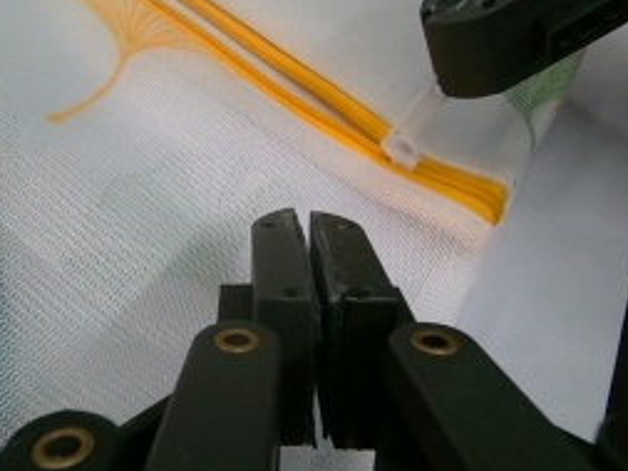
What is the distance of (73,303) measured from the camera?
9.2cm

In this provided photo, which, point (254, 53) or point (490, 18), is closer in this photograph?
point (490, 18)

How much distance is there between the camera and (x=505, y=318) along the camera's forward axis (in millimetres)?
129

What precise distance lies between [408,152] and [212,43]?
5.7 centimetres

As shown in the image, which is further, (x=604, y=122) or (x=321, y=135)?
(x=604, y=122)

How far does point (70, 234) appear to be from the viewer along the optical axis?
0.098 metres

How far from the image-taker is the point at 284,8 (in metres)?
0.154

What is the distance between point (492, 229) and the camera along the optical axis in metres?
0.138

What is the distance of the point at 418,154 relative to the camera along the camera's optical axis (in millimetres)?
138

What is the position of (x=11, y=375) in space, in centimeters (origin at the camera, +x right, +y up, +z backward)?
(-4.9, -2.3, -8.2)

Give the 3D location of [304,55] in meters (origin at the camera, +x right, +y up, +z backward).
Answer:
(-0.003, 0.048, -0.147)

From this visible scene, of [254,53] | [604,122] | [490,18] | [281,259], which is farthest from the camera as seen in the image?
[604,122]

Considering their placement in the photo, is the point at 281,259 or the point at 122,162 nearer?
the point at 281,259

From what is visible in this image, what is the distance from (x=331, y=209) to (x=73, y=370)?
0.215 feet

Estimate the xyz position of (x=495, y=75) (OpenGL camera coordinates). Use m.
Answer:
(0.036, 0.032, -0.115)

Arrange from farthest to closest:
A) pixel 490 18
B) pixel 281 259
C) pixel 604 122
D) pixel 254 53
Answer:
pixel 604 122
pixel 254 53
pixel 490 18
pixel 281 259

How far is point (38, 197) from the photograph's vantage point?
9.9 centimetres

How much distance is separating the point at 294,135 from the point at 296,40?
0.111 feet

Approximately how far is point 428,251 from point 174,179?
0.197ft

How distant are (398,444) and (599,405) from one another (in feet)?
0.265

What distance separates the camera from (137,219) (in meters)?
0.105

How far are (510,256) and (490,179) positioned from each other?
0.066 ft

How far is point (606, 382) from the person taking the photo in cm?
13.1
